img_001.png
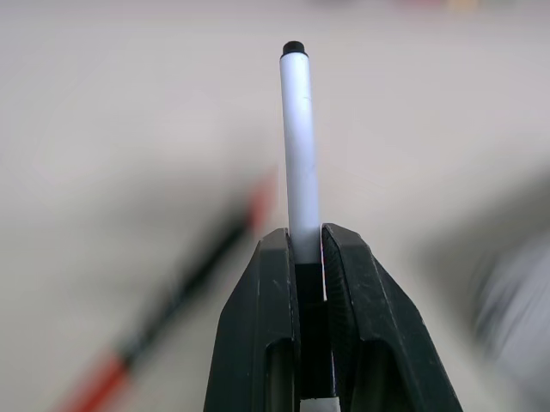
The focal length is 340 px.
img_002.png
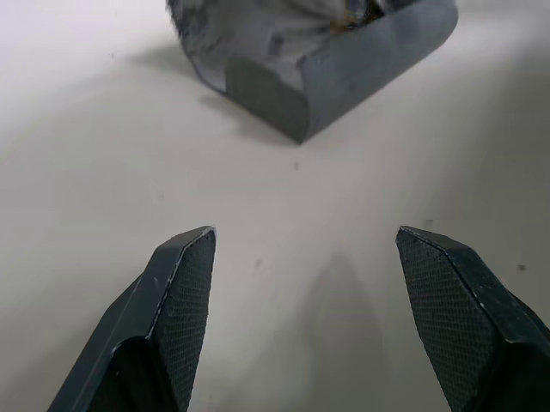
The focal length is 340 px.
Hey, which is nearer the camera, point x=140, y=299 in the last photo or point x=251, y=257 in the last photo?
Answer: point x=140, y=299 in the last photo
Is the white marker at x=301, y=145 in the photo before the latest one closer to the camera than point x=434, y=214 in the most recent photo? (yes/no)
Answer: yes
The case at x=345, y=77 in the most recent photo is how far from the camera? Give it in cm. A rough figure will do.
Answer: 16cm
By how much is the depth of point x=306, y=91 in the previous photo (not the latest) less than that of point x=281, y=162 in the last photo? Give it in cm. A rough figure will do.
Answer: 6cm
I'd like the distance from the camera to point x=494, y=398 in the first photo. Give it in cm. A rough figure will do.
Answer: 12cm
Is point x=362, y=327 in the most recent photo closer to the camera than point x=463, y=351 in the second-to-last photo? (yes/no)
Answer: yes
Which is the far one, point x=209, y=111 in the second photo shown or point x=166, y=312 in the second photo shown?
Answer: point x=209, y=111 in the second photo shown
